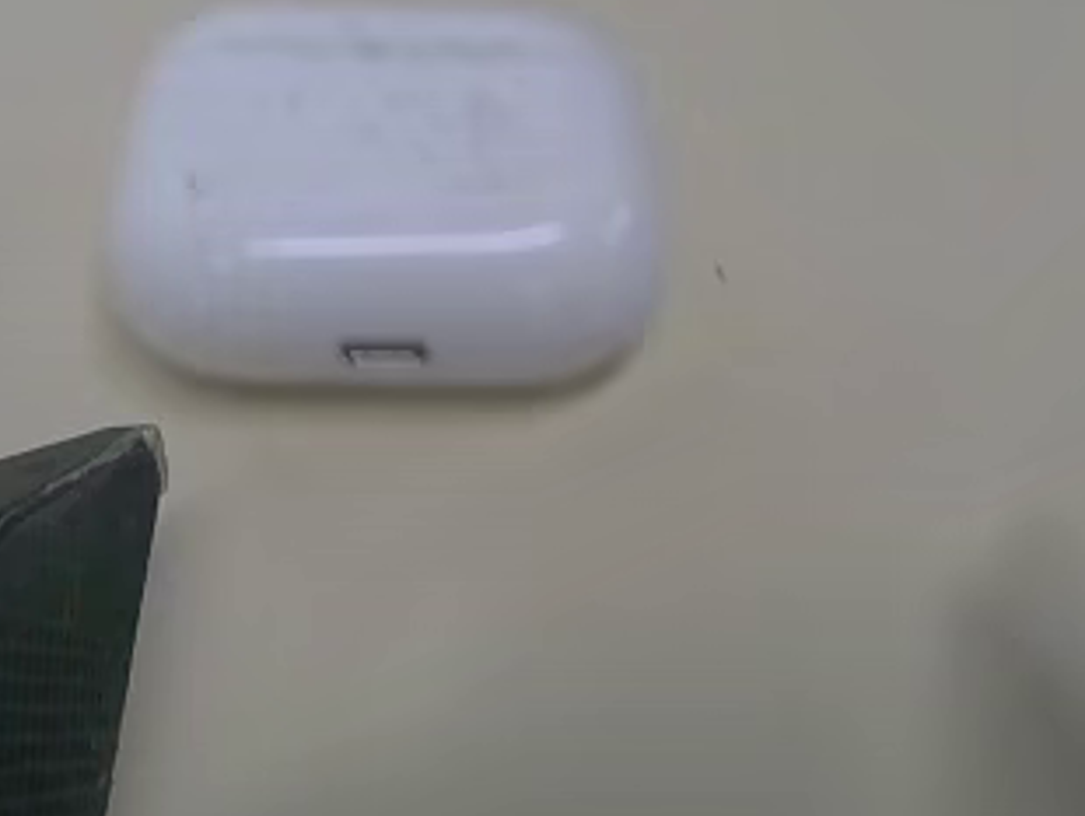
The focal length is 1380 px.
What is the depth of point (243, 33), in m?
0.14
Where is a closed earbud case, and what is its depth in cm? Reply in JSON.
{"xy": [383, 194], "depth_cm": 12.4}
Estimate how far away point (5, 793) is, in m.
0.07
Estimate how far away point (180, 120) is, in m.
0.13
